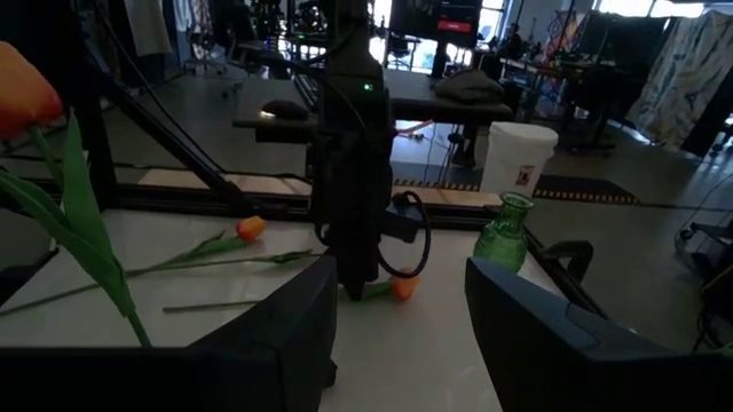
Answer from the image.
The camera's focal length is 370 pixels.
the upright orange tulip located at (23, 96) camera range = 17.9 cm
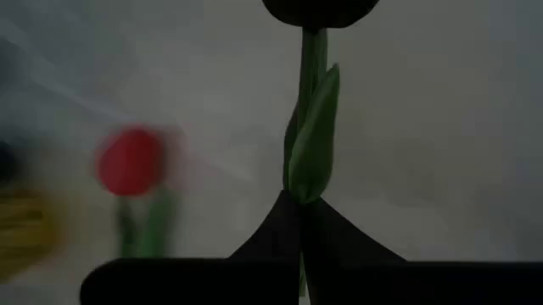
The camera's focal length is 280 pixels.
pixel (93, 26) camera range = 19.2 cm
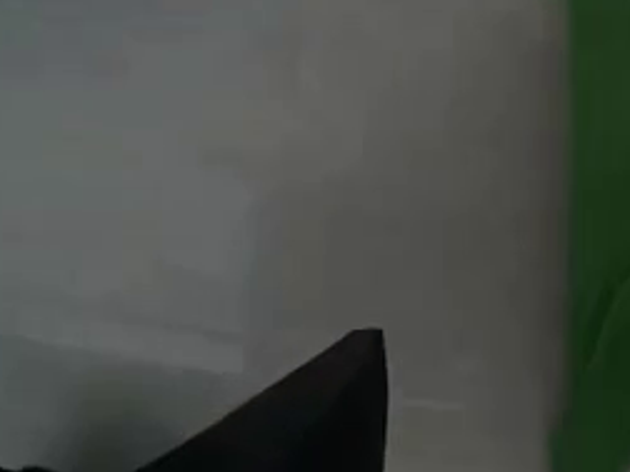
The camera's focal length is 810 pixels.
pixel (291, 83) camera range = 13.5 cm
